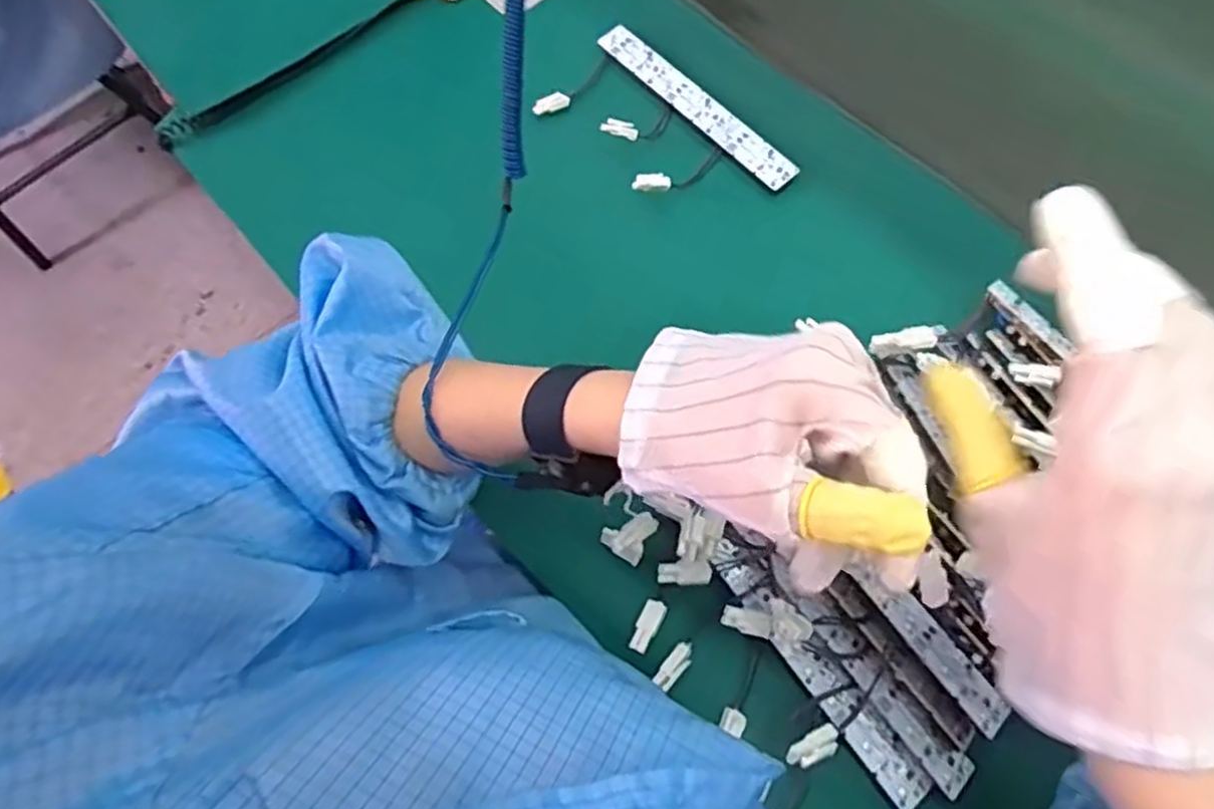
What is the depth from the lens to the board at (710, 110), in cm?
55.1
